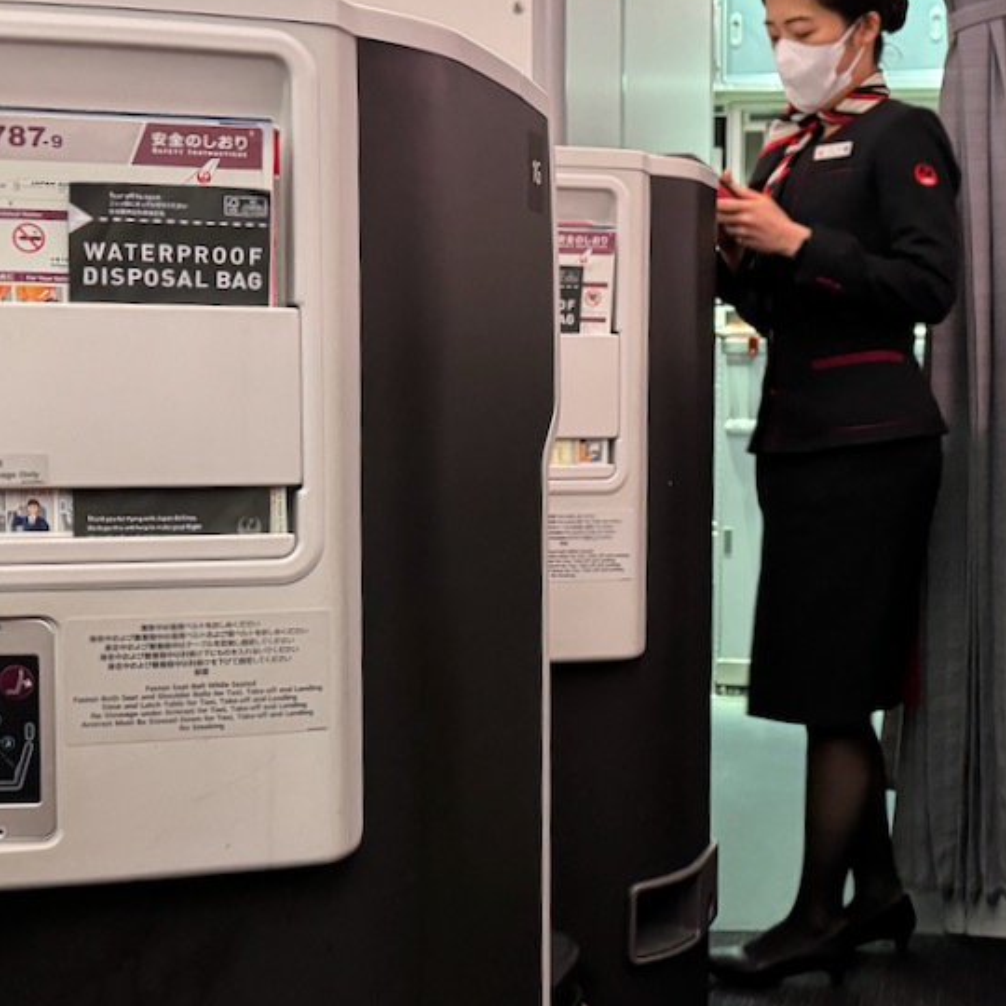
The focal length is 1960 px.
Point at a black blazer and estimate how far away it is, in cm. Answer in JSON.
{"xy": [854, 282], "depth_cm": 292.3}
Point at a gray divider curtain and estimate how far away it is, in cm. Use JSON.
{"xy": [965, 360], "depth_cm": 336.6}
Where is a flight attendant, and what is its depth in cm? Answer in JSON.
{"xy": [842, 423], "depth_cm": 301.6}
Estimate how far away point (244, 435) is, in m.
1.579
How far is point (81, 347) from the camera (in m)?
1.533
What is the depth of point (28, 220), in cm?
154.3
